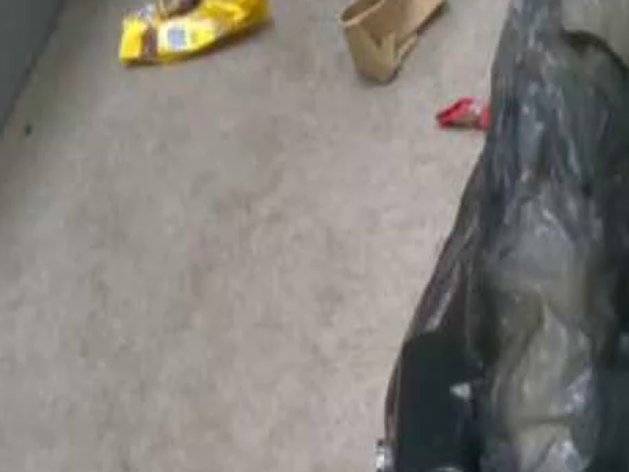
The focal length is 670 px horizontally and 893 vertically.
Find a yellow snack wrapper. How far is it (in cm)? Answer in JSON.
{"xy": [178, 26], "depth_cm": 82.7}
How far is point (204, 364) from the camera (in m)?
0.57
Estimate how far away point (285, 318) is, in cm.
59.0
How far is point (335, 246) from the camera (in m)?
0.64
